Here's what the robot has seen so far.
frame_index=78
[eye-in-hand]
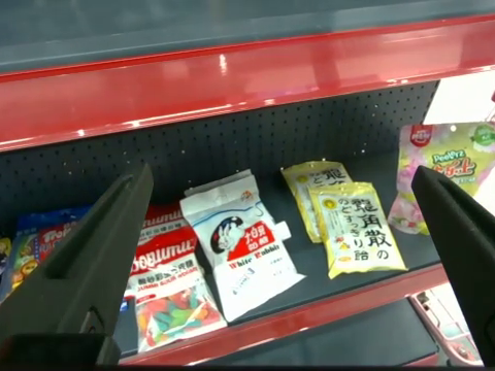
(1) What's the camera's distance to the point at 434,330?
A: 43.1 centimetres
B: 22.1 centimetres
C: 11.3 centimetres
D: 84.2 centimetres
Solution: D
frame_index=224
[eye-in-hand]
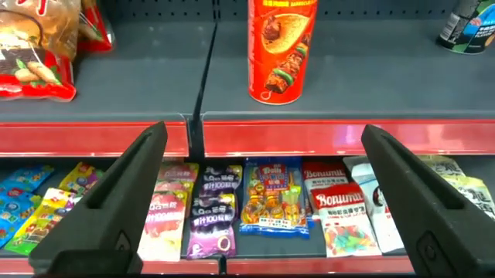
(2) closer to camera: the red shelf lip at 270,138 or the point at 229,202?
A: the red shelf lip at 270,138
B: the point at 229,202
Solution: A
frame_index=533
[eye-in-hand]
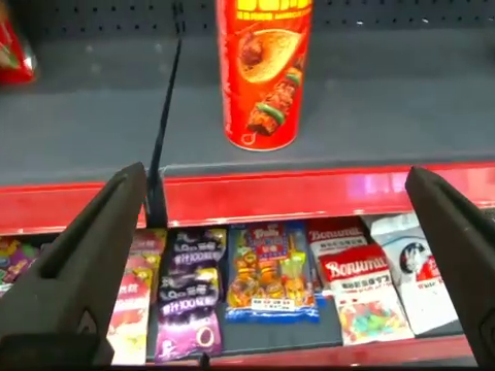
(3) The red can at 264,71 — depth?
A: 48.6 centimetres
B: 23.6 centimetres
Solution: B
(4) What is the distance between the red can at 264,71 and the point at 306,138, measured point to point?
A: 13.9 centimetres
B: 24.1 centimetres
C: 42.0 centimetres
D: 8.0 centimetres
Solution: D
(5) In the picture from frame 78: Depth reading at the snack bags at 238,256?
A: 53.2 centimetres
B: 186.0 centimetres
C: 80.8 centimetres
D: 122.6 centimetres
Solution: A
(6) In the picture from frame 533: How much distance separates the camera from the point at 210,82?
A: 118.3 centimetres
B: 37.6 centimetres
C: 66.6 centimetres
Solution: B
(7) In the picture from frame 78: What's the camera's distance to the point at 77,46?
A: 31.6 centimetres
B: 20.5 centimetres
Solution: B
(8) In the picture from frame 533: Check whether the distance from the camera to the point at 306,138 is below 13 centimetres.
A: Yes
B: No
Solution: B
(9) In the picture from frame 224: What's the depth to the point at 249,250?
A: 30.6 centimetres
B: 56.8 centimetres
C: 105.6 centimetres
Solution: B
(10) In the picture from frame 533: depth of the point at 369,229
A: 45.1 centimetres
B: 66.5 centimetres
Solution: B
